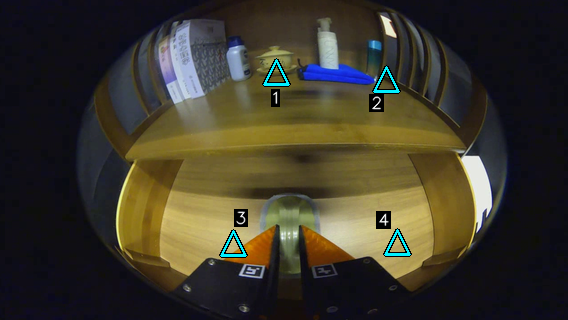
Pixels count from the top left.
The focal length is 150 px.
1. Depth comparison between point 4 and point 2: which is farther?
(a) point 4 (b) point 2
b
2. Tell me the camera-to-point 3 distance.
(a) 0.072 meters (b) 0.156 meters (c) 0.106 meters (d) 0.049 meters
b
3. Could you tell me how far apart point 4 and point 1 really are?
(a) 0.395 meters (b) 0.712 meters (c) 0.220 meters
a
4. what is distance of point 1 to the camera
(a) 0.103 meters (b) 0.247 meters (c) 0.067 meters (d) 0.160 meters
b
